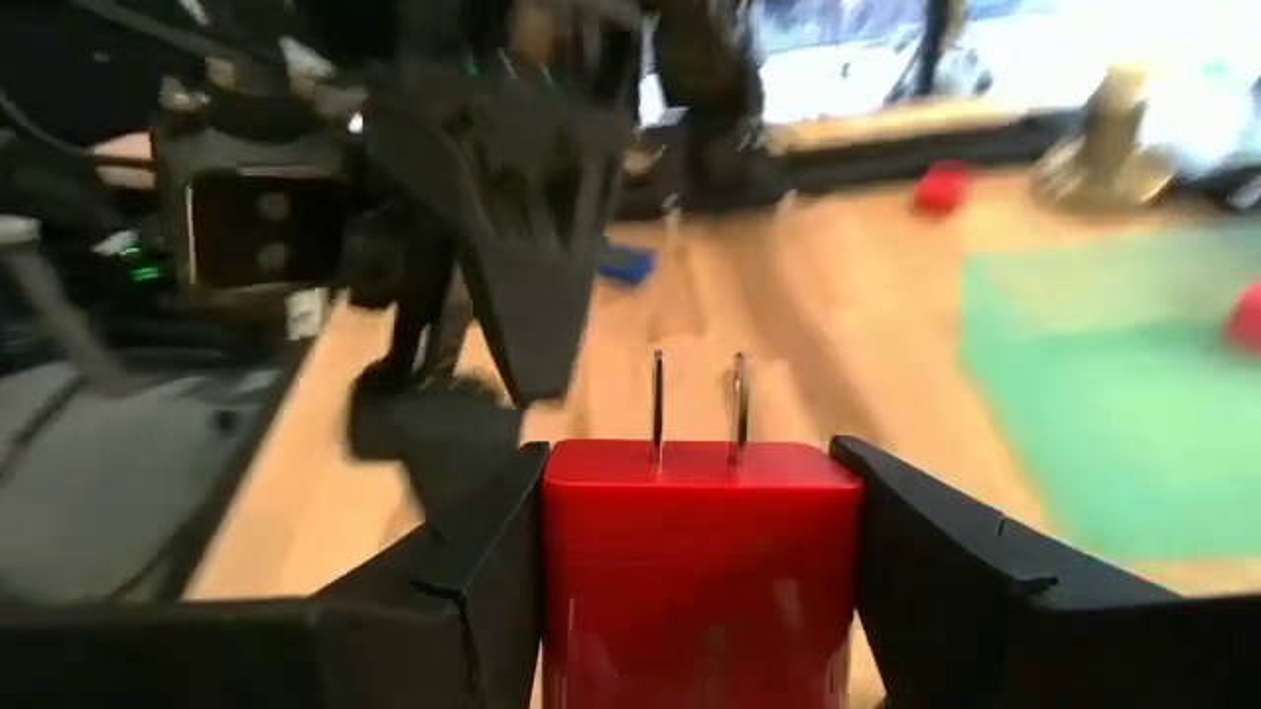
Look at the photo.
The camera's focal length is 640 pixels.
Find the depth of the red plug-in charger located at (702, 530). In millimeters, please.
about 87 mm
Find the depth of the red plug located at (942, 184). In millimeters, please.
about 558 mm
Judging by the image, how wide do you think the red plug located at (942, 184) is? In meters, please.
about 0.041 m
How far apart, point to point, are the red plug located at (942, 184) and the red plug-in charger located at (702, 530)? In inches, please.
about 22.2 in
